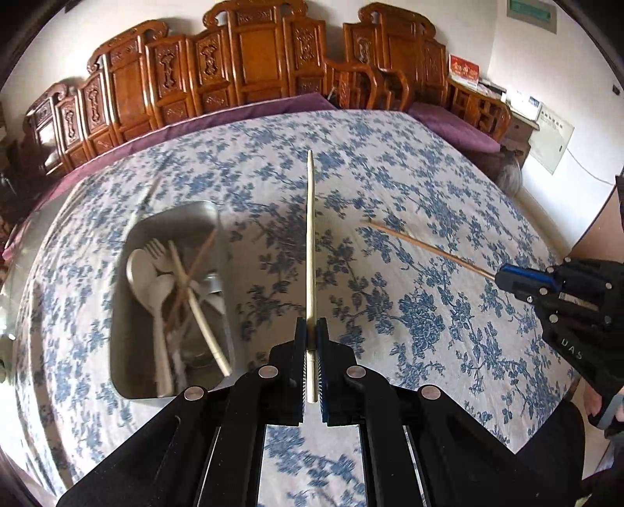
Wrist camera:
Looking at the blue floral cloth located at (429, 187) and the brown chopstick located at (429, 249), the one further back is the blue floral cloth.
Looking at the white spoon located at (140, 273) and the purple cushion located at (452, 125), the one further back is the purple cushion.
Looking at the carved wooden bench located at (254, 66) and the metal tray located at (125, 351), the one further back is the carved wooden bench.
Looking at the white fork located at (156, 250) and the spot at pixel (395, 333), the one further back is the white fork located at (156, 250).
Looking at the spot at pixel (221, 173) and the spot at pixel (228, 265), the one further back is the spot at pixel (221, 173).
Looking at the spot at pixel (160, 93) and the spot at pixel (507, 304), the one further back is the spot at pixel (160, 93).
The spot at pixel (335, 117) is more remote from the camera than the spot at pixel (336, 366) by 466 millimeters.
